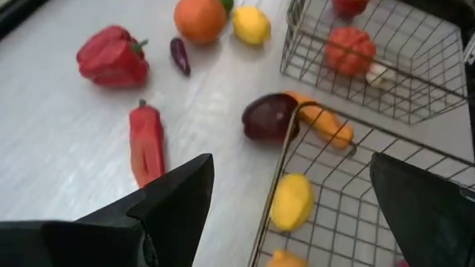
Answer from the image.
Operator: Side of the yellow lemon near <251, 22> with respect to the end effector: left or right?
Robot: left
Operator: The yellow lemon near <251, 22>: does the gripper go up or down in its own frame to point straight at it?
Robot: up
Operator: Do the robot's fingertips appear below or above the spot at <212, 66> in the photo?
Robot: below
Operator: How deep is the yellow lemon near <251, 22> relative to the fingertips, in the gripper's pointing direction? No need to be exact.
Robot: approx. 35 cm
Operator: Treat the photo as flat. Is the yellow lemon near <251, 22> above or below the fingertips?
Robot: above
